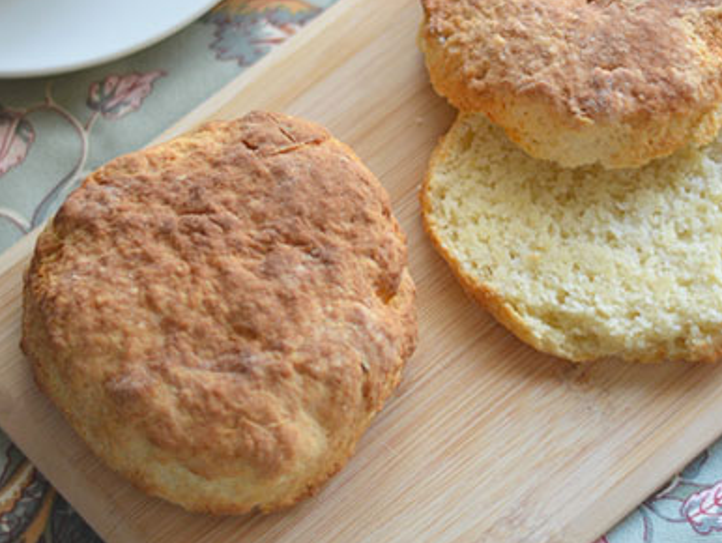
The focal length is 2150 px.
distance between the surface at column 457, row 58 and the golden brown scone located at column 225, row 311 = 0.08 metres
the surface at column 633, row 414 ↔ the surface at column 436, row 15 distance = 0.10 metres
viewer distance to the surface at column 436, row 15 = 0.47 metres
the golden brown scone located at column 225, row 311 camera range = 0.43 metres
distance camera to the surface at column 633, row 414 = 0.45 metres
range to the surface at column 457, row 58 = 0.46 metres
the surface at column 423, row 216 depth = 0.47 metres
